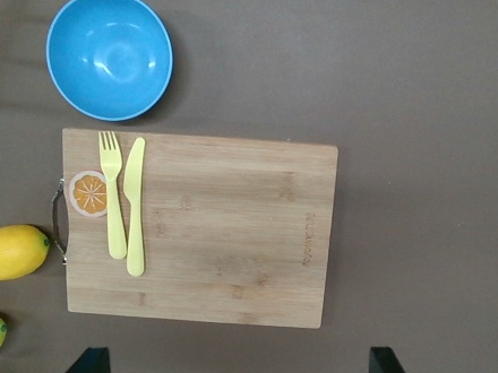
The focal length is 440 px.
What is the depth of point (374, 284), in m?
0.57
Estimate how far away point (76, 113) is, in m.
0.53
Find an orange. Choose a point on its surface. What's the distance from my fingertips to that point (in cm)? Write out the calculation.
Where the fingertips would meet: pixel (240, 357), depth ≈ 16.4 cm
Orange: pixel (87, 187), depth ≈ 52.8 cm
Forward = object depth − fingertip depth = 52.8 − 16.4 = 36.4 cm
Right of the fingertips ≈ -20.8 cm
Down from the fingertips ≈ -6.8 cm
Straight-line distance = √(forward² + right² + down²) = √(36.4² + (-20.8)² + (-6.8)²) = 42.5 cm
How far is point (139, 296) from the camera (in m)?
0.56
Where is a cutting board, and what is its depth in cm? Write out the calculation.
Pixel: (238, 209)
Opposite edges: (68, 219), (329, 237)
Span in pixels = √((329 − 68)² + (237 − 219)²) = 262 px
Real span ≈ 32.3 cm
Depth = focal length × real span ÷ span in pixels = 440 × 32.3 ÷ 262 = 54.2 cm
